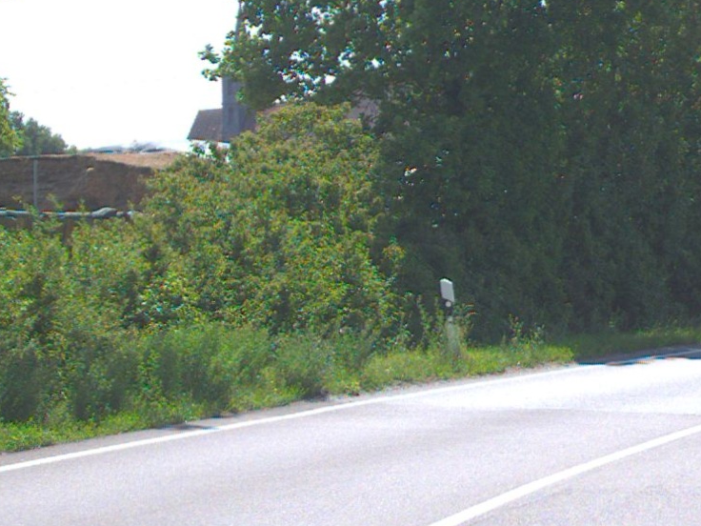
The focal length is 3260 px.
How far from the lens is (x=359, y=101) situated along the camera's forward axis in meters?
41.7

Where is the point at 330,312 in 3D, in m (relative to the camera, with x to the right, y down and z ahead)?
(-0.20, 0.52, 34.66)

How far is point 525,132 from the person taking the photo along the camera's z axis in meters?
42.2

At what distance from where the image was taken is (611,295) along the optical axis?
44117mm

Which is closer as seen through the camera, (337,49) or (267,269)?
(267,269)

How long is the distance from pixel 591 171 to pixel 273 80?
5140mm

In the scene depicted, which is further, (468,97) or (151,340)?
(468,97)

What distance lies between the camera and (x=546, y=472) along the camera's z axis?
21.1 meters

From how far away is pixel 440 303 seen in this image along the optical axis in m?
38.0

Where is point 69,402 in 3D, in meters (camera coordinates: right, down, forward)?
(-2.10, 1.04, 24.57)

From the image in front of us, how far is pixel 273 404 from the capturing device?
1091 inches

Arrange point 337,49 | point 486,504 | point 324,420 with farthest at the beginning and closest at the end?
point 337,49 → point 324,420 → point 486,504

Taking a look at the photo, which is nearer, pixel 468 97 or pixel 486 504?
pixel 486 504

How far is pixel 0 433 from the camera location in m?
21.9

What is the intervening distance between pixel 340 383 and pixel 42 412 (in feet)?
18.3

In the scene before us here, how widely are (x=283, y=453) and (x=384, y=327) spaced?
8632 millimetres

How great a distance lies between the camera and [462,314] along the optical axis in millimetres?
38249

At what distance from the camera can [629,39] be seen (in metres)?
43.9

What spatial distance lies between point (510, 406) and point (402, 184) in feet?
34.3

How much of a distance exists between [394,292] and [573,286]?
6.78 metres

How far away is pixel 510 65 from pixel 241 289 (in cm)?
940

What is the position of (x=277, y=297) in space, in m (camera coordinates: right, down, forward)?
(-0.74, 0.35, 33.55)

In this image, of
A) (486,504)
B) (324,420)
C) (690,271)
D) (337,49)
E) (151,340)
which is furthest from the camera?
(690,271)
